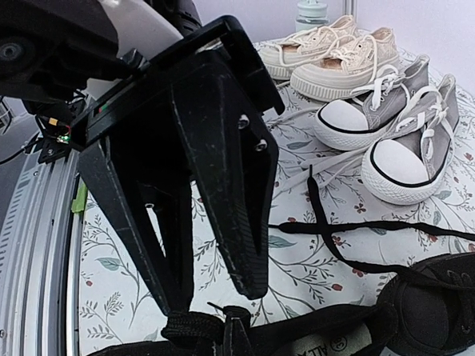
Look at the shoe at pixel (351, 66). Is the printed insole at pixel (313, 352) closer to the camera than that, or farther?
closer
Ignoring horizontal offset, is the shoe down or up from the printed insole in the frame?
up
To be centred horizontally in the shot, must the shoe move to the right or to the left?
left
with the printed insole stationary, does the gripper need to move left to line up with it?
no
